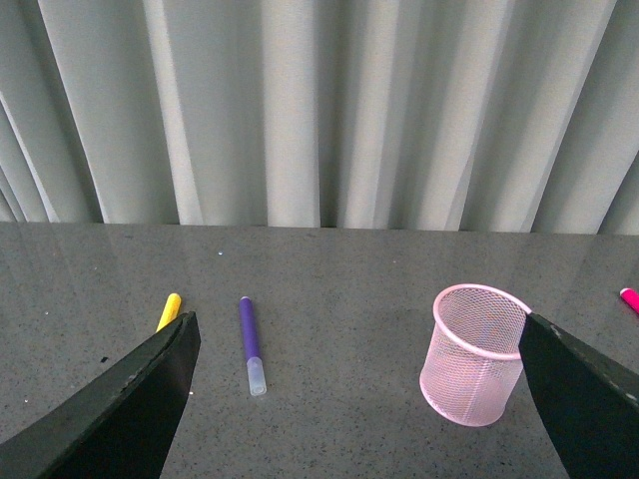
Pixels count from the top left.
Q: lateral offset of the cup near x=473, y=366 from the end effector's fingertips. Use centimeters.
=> 11.5 centimeters right.
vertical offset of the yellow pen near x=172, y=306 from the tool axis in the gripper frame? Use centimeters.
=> 22.5 centimeters down.
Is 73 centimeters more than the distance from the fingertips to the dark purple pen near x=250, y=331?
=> Yes.
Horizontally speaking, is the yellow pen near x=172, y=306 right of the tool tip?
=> No.
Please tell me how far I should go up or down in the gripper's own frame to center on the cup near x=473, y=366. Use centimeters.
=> 17.3 centimeters down.
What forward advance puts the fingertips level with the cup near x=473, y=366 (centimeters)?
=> 14.9 centimeters.
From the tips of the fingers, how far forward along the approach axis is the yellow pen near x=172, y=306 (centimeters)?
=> 28.9 centimeters.
